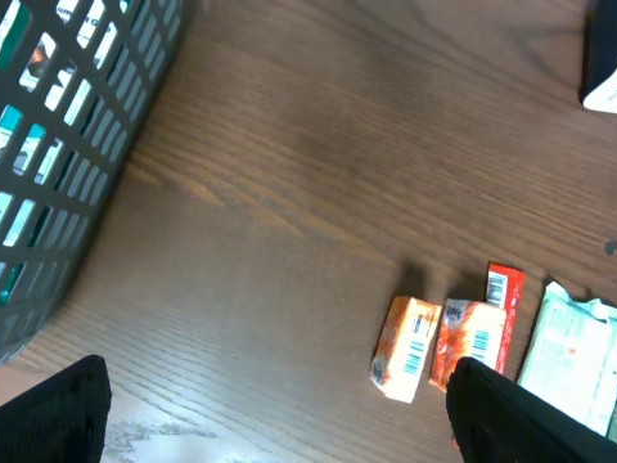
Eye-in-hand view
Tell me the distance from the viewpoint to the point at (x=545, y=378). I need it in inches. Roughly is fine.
14
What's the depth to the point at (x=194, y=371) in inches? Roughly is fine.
14
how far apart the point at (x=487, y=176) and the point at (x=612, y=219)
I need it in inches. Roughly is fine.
5
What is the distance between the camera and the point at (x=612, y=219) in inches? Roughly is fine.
16
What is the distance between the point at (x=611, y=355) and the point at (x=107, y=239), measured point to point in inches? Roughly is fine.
17
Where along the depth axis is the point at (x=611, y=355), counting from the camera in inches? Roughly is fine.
14
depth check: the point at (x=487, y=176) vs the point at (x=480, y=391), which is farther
point at (x=487, y=176)
